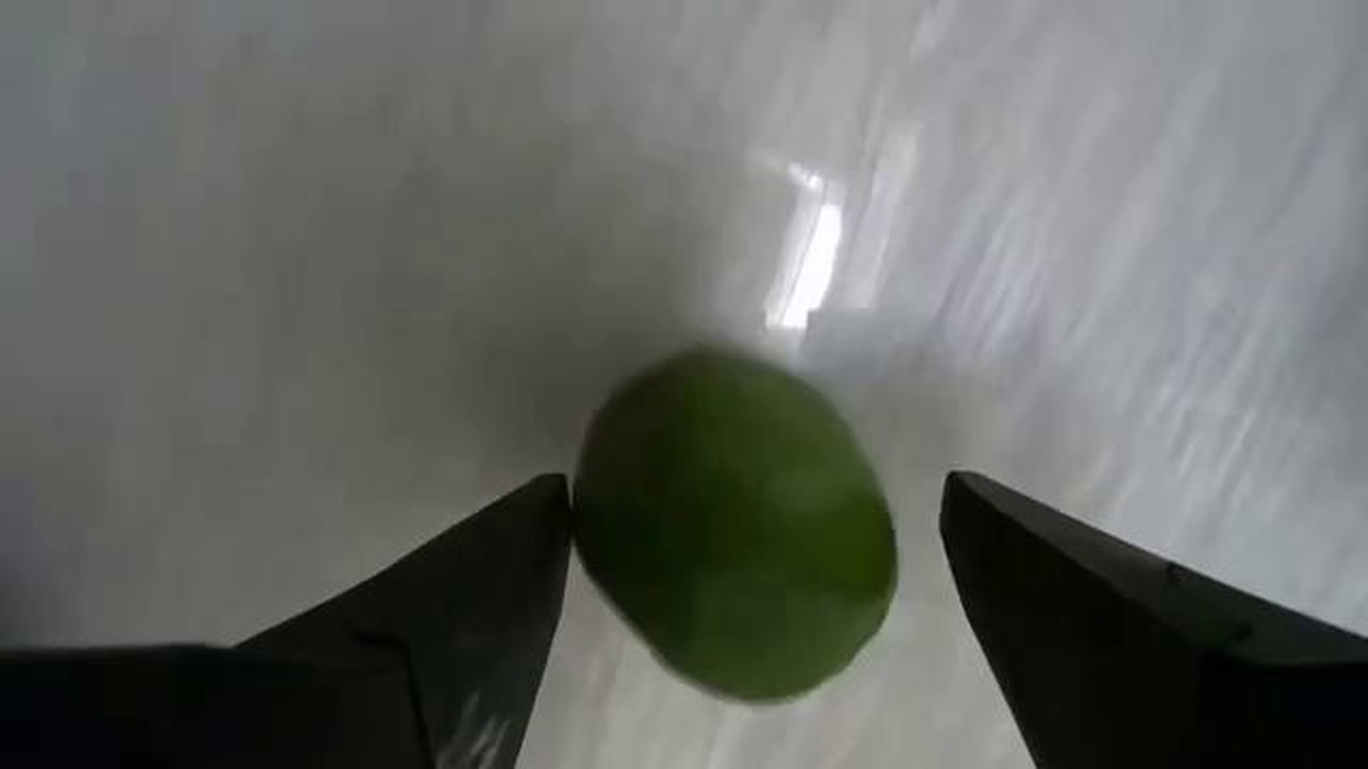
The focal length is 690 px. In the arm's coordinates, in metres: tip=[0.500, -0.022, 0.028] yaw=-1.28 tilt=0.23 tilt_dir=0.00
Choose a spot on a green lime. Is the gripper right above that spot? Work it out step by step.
Green lime: at (736, 524)
Spot straight below the gripper: (757, 504)
Gap right in the picture: about -0.005 m
Gap up in the picture: about 0.003 m
Picture right, in the arm's axes = (cos(yaw), sin(yaw)) = (cos(-1.28), sin(-1.28)) = (0.287, -0.958)
Picture up, in the arm's axes = (-sin(yaw), cos(yaw)) = (0.958, 0.287)
Move = gap right * picture right + gap up * picture up = -0.005 * (0.287, -0.958) + 0.003 * (0.958, 0.287) = (0.001, 0.006) m
Target = tip + move = (0.500, -0.022) + (0.001, 0.006) = (0.501, -0.016) m
Length of the move = sqrt(0.001^2 + 0.006^2) = 0.006 m
Lined up (within 0.02 m)? 0.006 < 0.02, so yes
